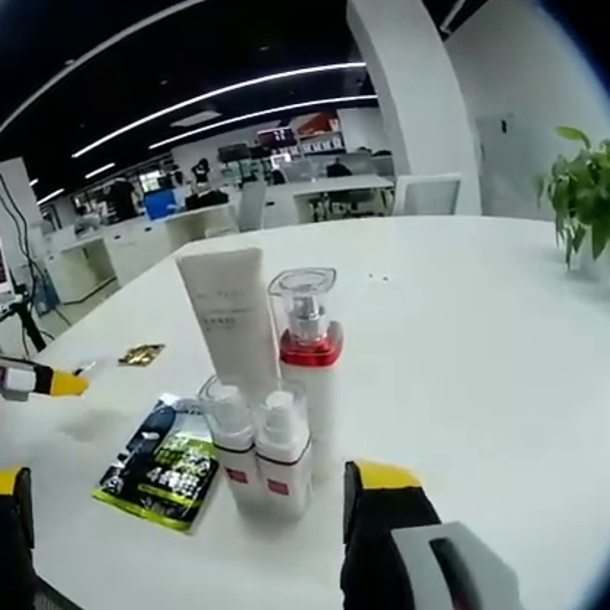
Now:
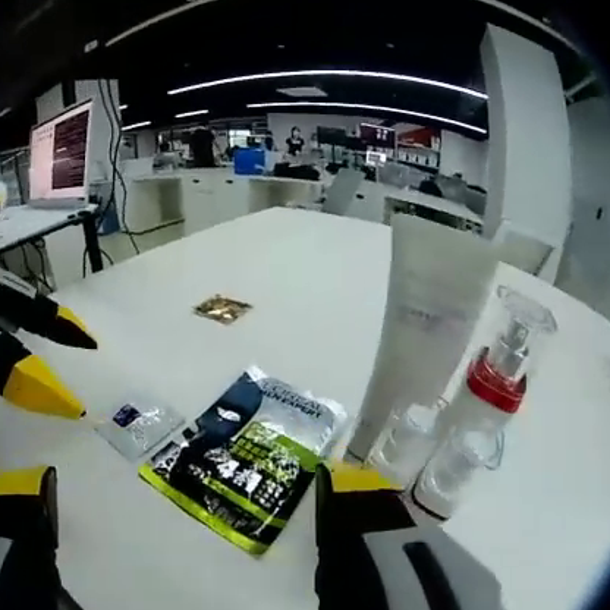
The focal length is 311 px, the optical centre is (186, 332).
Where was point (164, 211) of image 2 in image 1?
[97, 273]
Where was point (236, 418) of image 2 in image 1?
[156, 436]
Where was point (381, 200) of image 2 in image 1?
[291, 199]
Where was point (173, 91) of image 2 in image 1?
[77, 153]
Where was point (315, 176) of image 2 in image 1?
[225, 198]
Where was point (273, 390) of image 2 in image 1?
[184, 407]
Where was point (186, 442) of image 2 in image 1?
[122, 463]
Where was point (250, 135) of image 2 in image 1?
[159, 175]
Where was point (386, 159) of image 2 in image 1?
[291, 157]
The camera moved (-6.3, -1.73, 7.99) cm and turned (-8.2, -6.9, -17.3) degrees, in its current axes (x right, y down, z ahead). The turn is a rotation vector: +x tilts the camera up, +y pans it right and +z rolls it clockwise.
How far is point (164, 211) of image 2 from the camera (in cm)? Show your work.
Match in image 1: (97, 273)
Lens distortion: too large to triangulate
Depth ≈ 388.0 cm
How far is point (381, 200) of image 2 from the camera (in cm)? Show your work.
Match in image 1: (291, 199)
Lens distortion: too large to triangulate
Depth ≈ 183.9 cm
